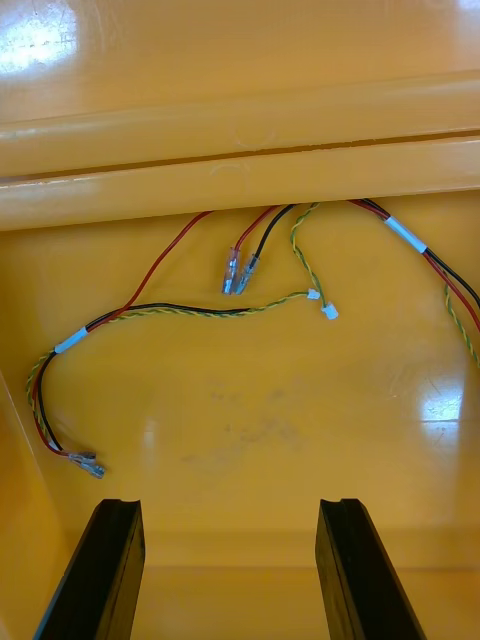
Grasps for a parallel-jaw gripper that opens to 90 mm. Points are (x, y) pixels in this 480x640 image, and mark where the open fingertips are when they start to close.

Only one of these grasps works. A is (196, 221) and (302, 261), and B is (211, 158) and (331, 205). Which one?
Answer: A

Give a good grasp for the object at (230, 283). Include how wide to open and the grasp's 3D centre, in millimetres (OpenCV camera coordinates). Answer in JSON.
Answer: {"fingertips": [[187, 236], [299, 277]], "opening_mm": 58, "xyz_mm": [6, -30, 193]}

